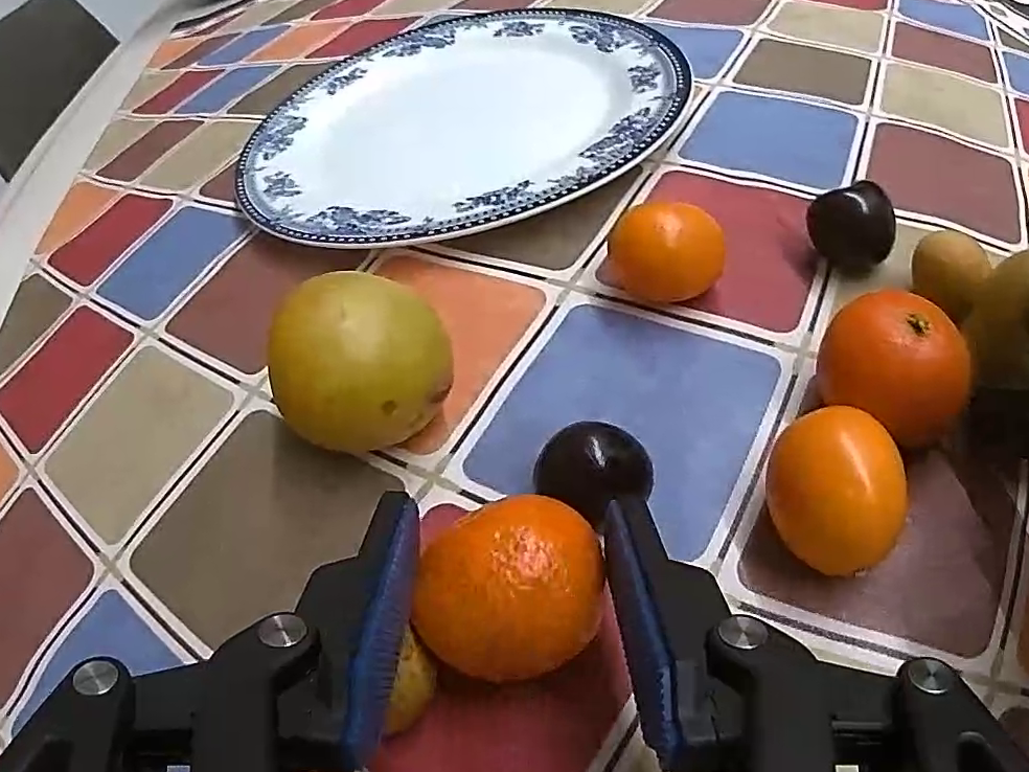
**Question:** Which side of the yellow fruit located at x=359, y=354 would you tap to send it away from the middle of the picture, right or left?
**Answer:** Right

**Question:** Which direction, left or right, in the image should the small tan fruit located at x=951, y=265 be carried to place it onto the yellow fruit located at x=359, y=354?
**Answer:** Left

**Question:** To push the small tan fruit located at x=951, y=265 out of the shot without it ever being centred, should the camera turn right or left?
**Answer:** Left

